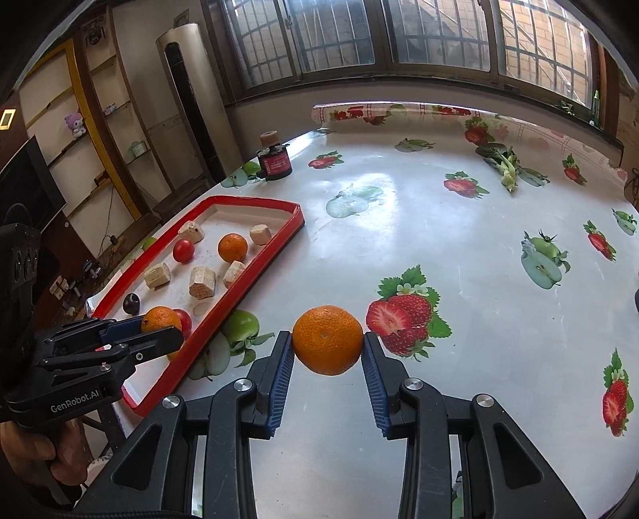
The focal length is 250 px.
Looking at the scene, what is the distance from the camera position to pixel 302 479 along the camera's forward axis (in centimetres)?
12.8

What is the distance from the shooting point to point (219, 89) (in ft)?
4.85

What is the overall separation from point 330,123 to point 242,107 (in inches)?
63.26

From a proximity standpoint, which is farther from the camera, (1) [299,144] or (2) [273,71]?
(2) [273,71]

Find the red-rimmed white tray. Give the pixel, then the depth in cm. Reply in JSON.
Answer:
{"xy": [255, 263], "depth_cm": 24.8}

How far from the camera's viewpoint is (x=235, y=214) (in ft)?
1.23

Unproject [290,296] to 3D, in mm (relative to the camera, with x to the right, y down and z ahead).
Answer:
(-35, 21, 243)

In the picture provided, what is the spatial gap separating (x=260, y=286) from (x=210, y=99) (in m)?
1.97

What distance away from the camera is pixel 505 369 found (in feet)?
0.49

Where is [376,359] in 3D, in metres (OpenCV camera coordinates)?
(0.021, 0.035, 0.096)

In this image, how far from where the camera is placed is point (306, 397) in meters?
0.17

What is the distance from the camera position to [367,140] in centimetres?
51.4

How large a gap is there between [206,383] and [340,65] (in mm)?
1848

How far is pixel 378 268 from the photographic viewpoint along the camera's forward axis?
0.25 meters

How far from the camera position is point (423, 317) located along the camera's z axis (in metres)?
0.20

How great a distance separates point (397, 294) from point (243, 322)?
15.1 centimetres

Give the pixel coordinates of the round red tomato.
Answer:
(184, 318)

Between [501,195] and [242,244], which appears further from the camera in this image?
[501,195]

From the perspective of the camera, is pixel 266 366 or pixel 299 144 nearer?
pixel 266 366
